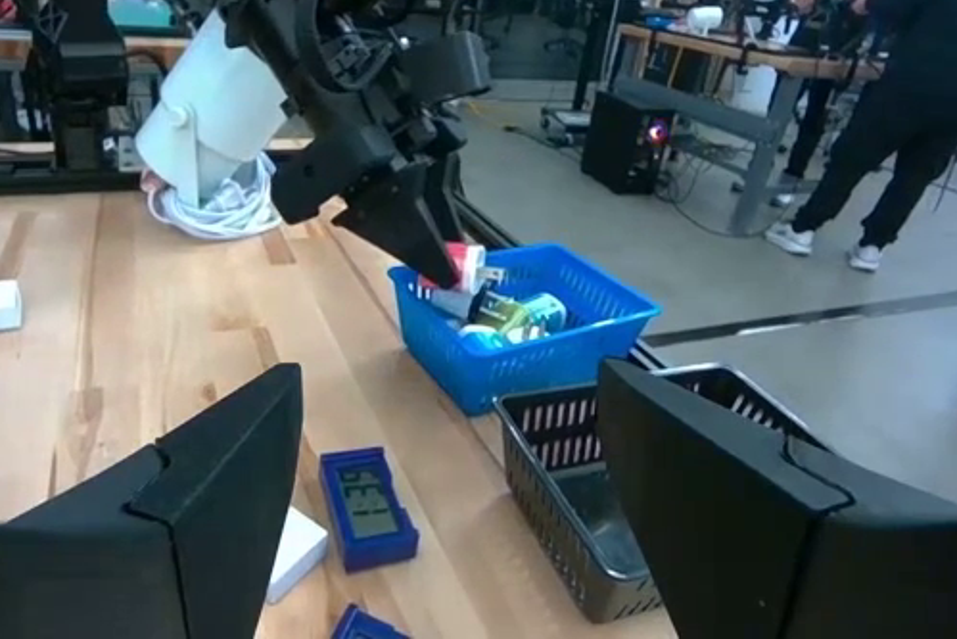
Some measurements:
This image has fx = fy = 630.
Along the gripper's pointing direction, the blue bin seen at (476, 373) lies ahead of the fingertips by 23.0 cm.
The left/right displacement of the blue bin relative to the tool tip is 3.1 cm to the right.
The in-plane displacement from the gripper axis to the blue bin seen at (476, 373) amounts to 3.1 cm to the right and 11.6 cm down.
